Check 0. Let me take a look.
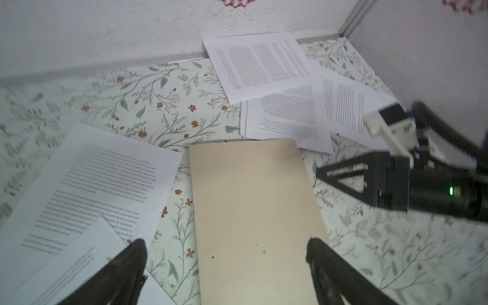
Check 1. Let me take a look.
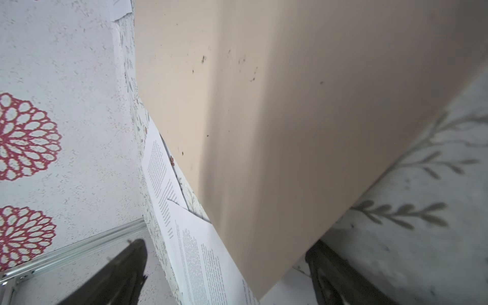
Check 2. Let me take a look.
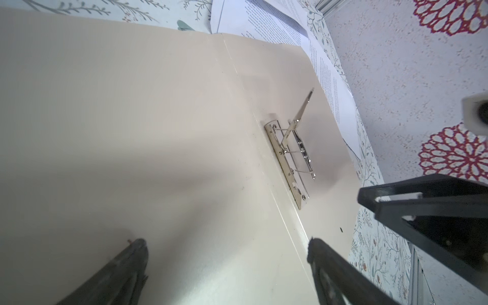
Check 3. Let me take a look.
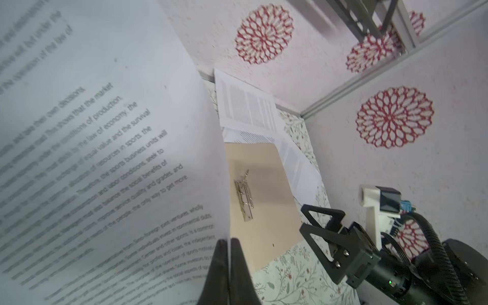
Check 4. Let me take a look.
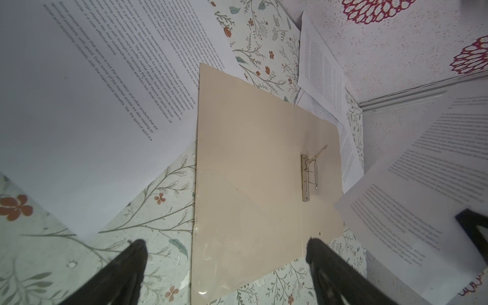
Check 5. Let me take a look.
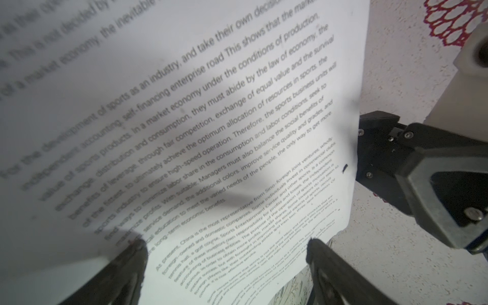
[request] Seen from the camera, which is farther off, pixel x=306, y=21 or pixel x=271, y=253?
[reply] pixel x=271, y=253
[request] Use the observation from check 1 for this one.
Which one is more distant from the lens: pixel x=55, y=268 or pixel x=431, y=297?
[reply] pixel x=55, y=268
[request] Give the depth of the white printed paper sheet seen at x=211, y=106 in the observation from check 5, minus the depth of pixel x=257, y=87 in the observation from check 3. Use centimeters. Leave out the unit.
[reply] -60.5
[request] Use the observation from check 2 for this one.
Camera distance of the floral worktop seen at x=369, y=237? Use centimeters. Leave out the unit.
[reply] 29.1
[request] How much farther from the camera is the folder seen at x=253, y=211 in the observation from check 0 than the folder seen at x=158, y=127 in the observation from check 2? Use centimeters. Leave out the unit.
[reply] 20.6
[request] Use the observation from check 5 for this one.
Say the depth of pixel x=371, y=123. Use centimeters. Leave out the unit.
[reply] 14.9
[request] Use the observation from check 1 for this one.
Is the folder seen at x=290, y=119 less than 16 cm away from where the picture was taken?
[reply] Yes
